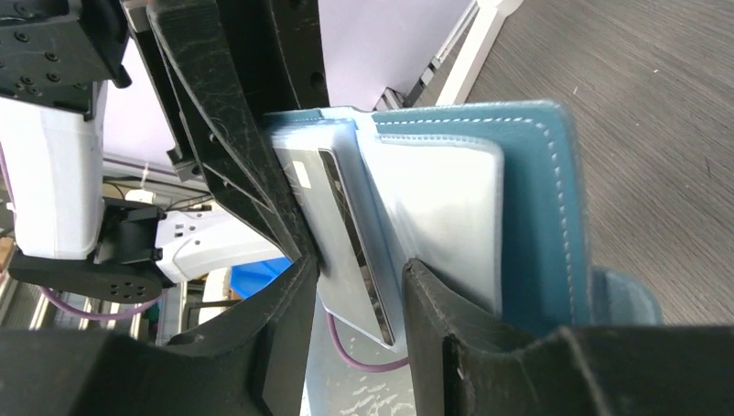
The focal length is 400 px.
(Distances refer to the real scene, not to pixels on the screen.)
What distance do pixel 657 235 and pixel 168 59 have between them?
0.35 metres

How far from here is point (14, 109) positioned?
238mm

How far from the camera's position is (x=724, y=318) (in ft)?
0.86

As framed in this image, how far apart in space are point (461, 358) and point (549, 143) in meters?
0.05

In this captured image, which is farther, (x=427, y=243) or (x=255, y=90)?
(x=255, y=90)

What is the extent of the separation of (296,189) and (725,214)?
298mm

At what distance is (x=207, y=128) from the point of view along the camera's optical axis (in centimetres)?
17.7

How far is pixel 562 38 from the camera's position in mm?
414

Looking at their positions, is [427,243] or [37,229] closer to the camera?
[427,243]

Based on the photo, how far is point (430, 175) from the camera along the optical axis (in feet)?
0.36

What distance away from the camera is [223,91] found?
0.15 metres

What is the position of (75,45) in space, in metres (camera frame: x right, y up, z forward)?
(-0.156, 0.087, 0.211)

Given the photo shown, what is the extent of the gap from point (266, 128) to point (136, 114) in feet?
1.73

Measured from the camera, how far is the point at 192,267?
1.329 ft

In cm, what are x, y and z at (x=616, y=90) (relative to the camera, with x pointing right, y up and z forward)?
(22.3, 10.5, 35.4)

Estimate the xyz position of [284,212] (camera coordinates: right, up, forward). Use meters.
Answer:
(-0.035, -0.002, 0.166)

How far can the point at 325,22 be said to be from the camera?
0.59 metres

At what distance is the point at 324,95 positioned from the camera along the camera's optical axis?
175mm

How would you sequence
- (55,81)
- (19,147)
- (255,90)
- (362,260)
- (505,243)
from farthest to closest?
(19,147)
(55,81)
(255,90)
(362,260)
(505,243)

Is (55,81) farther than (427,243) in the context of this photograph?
Yes

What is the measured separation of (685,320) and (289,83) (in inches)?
12.26

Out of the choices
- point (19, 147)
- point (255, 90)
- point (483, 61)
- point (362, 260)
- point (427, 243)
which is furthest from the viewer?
point (483, 61)
